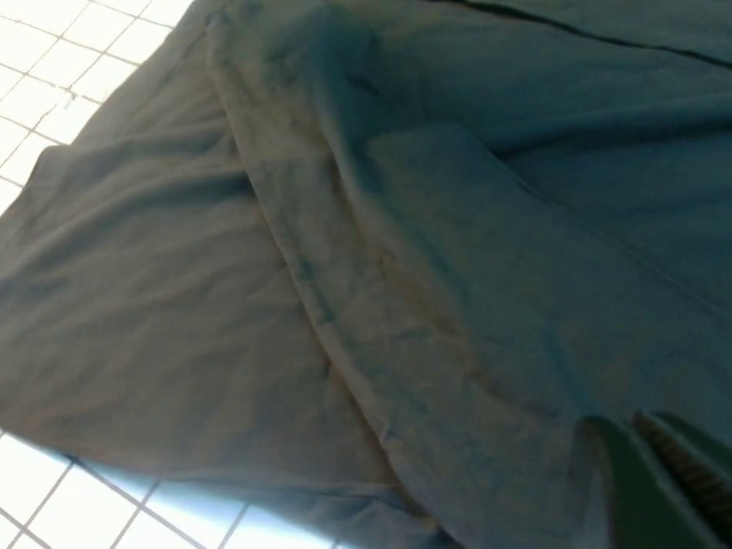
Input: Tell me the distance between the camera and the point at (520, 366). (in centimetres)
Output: ~35.1 centimetres
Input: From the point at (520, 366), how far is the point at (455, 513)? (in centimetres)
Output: ~8.0 centimetres
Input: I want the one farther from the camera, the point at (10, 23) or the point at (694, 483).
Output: the point at (10, 23)
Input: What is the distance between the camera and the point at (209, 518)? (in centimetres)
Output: ~34.3 centimetres
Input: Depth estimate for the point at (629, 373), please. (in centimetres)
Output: ~33.8 centimetres
